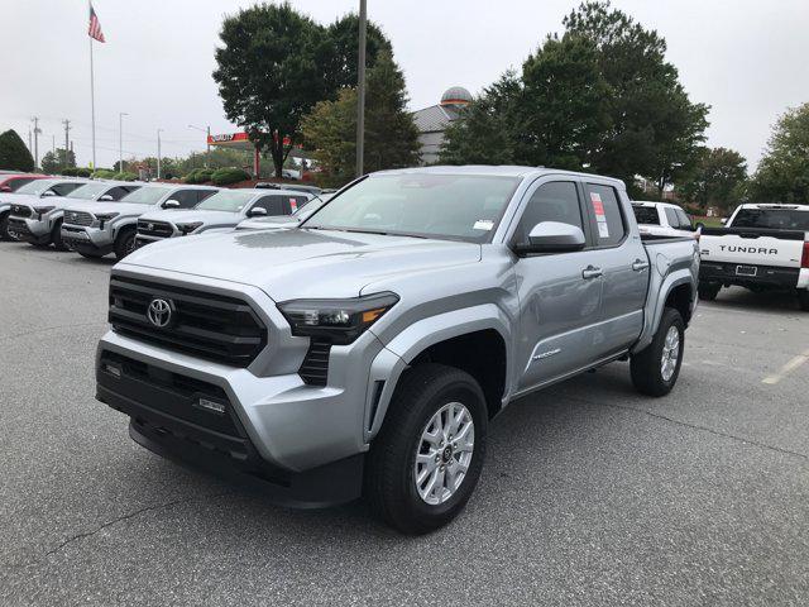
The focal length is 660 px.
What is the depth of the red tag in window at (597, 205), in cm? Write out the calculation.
Edge pixels: (595, 191), (600, 220)
Physical size ≈ 21.7 cm
Size in pixels = √((600 − 595)² + (220 − 191)²) = 29 px
Depth = focal length × physical size / size in pixels = 660 × 21.7 / 29 = 493.9 cm
